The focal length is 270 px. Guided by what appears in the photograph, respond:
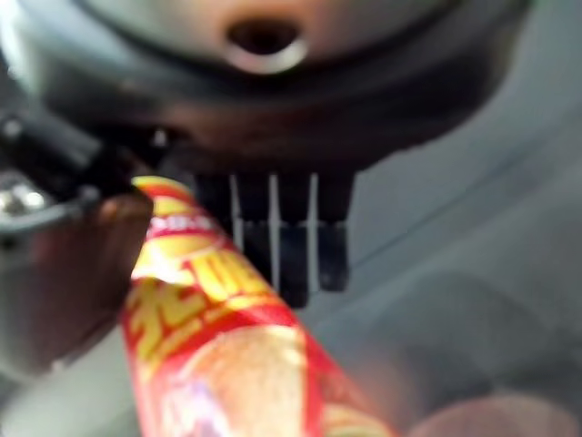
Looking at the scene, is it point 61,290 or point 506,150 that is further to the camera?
point 506,150

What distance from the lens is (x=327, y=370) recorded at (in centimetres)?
7.7

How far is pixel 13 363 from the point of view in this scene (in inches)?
2.54

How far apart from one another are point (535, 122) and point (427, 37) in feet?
0.95

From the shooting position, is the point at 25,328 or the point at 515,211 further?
the point at 515,211

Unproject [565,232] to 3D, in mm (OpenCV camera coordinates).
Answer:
(257, 4, 254)

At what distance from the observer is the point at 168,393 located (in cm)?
6.8

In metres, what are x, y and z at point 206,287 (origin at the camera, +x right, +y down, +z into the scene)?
(-0.025, 0.018, 0.081)

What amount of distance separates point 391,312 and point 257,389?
1.034 ft

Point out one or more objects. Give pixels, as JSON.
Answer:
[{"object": "red can", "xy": [215, 337]}]

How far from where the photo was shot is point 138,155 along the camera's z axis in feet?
0.21

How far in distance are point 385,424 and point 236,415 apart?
0.04 meters

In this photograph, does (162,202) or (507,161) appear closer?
(162,202)

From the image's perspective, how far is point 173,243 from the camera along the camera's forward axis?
0.09 metres

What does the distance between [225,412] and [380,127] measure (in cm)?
7.3

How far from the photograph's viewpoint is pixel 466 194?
0.28 metres

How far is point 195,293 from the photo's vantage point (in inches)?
3.11

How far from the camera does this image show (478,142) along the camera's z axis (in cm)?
26.7
